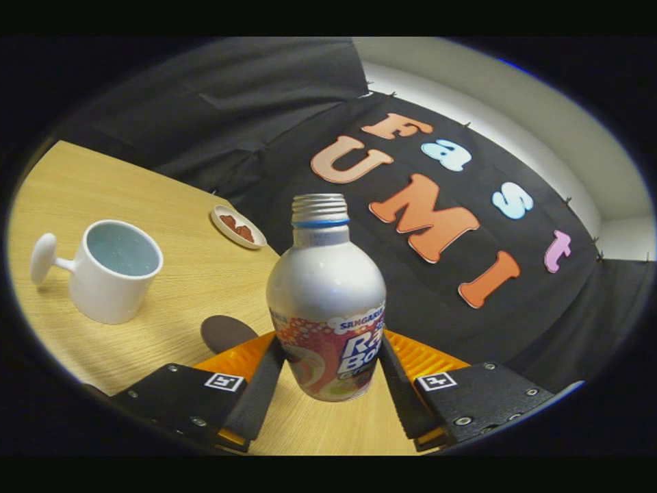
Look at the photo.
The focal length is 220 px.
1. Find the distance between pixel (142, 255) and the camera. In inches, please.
The camera is 7.0in from pixel (142, 255).
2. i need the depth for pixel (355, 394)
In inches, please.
Depth: 4.8in.
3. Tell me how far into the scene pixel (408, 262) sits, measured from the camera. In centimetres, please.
Somewhere near 90.0cm.
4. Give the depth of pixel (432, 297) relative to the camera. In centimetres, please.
I'd say 86.0cm.
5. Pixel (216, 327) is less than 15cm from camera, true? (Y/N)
N
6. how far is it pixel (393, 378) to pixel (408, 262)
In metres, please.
roughly 0.865m
